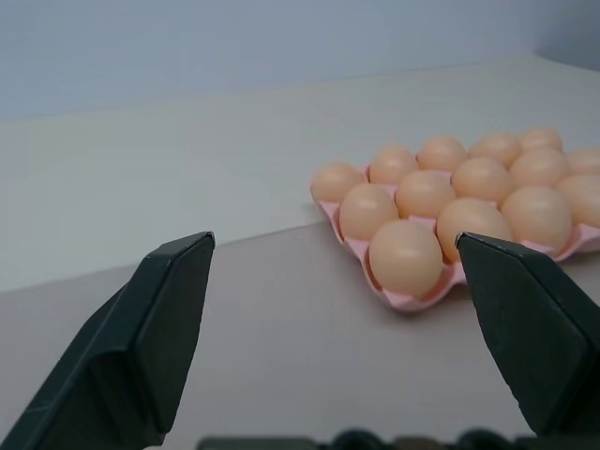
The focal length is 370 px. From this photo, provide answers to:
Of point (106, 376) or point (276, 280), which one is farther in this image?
point (276, 280)

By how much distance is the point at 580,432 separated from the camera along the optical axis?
6.1 centimetres

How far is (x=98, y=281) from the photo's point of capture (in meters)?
0.239

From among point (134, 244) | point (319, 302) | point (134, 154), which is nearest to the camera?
point (319, 302)

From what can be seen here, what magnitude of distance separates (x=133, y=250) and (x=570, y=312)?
261 millimetres

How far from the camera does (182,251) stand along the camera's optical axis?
0.082 m

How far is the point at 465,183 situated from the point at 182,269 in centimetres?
23.0

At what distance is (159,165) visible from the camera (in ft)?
1.250

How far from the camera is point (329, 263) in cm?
25.3

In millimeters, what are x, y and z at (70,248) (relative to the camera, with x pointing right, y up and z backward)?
(-167, -17, -267)

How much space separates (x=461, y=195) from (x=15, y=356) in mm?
286

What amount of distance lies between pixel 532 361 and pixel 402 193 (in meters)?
0.186

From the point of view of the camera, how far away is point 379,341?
0.200 meters

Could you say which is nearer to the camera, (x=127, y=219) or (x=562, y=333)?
(x=562, y=333)

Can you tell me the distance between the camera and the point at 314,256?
259 millimetres

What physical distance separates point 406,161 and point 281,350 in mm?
170

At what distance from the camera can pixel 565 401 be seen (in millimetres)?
63

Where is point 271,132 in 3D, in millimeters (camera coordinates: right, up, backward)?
(-34, 114, -450)

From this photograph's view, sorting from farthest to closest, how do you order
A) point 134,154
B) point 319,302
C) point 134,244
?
point 134,154 > point 134,244 > point 319,302

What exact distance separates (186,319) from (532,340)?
0.071m

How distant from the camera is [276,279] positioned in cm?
23.9

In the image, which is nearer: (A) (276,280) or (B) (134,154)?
(A) (276,280)

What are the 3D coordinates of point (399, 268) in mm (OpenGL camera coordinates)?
(55, -23, -203)
